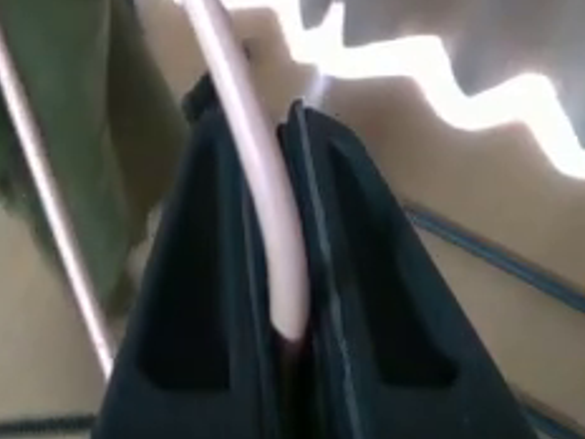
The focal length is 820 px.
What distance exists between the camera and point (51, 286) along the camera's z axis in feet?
3.84

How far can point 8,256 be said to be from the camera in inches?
46.65

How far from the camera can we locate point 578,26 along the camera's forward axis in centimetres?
102.4

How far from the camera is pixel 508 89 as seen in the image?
3.818 feet

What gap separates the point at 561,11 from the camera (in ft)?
3.31

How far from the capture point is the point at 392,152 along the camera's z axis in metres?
1.17

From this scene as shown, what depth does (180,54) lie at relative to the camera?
1.25 meters

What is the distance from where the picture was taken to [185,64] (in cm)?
124.1
